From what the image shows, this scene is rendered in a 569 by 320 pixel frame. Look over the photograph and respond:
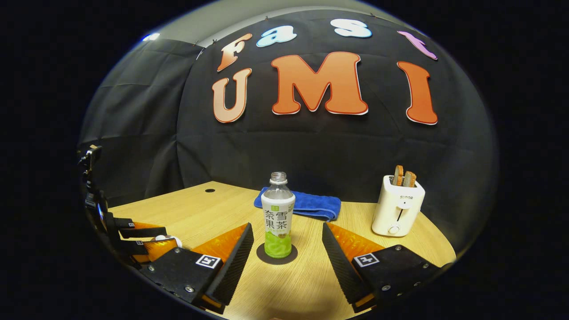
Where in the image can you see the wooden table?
(306, 284)

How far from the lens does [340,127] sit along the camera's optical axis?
1.659ft

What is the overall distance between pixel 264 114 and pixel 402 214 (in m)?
0.665

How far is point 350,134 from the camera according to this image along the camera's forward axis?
1.633ft

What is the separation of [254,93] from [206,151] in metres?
0.449

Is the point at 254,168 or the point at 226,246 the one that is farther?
the point at 254,168

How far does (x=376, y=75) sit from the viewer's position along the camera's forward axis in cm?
38.0

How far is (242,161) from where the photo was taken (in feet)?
2.251

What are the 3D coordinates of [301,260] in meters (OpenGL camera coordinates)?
(0.033, -0.229, -0.237)

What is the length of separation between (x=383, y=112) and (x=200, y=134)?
926 mm

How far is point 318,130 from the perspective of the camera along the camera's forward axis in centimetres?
54.2

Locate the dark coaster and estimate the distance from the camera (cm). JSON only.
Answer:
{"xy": [276, 261], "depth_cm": 23.2}

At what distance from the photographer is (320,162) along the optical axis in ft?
1.842

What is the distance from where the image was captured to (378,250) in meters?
0.076

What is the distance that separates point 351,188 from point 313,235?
0.299 m

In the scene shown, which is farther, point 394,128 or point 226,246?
point 394,128

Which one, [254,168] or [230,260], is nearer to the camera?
[230,260]

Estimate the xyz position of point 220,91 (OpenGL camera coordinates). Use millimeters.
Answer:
(-363, 455, -646)

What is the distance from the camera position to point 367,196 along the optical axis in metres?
0.509
